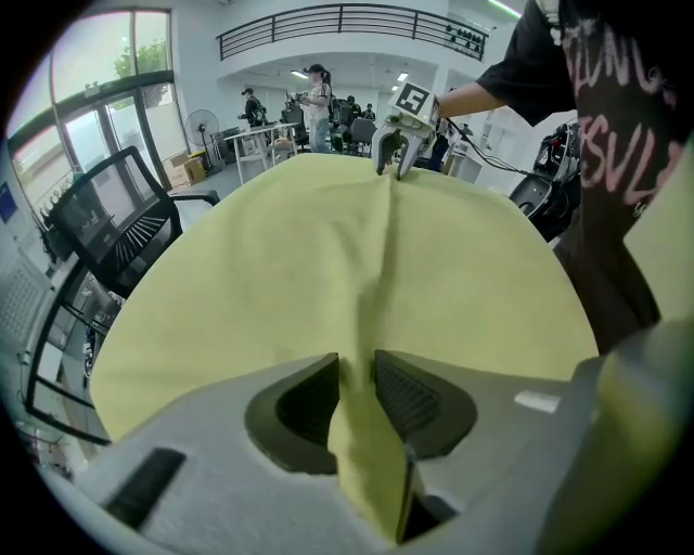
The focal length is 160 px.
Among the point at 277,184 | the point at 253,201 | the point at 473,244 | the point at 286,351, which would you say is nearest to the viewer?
the point at 286,351

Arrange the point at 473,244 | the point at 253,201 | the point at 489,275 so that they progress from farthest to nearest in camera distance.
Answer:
1. the point at 253,201
2. the point at 473,244
3. the point at 489,275

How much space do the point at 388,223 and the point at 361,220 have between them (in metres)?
0.04

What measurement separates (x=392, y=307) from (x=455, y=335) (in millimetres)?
62

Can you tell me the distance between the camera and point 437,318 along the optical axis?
0.13 meters

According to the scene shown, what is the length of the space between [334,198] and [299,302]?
0.595 feet

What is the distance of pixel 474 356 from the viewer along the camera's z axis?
120mm

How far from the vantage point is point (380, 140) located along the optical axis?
29.1 cm

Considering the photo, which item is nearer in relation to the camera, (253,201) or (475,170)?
(253,201)

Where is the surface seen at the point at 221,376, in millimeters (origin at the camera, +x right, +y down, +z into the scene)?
(-93, 74, 87)

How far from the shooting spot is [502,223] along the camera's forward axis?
0.833 ft

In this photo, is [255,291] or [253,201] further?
[253,201]

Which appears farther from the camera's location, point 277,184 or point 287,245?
point 277,184

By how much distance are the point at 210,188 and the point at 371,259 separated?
3336mm

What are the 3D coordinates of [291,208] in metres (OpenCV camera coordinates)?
(-0.090, -0.095, 0.223)

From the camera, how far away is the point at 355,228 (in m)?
0.20

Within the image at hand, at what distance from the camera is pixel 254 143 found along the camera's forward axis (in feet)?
10.71

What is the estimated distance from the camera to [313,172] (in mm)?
313

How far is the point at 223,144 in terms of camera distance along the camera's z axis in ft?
8.55

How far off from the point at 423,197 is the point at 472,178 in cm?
310.5

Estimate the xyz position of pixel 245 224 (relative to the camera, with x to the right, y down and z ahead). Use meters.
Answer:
(-0.142, -0.065, 0.192)

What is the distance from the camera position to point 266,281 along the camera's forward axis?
0.14 meters

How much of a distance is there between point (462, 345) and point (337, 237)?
0.17m
